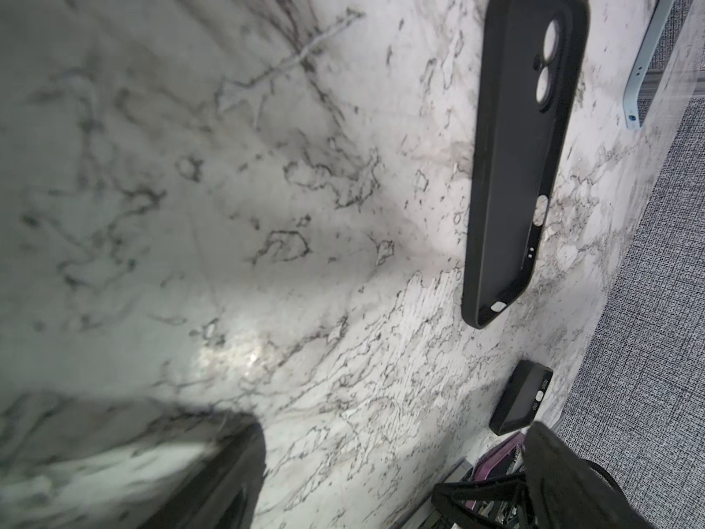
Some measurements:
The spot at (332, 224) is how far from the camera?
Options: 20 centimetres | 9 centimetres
9 centimetres
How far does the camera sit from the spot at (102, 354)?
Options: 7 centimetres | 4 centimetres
7 centimetres
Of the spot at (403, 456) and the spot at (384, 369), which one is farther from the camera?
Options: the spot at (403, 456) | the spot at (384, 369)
the spot at (403, 456)
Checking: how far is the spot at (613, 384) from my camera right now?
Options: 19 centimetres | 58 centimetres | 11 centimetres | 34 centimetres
58 centimetres
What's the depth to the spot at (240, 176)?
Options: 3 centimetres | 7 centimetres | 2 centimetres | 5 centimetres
7 centimetres
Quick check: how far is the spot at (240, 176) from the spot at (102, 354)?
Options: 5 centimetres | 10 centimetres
5 centimetres
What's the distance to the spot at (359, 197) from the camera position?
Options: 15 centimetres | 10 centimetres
10 centimetres
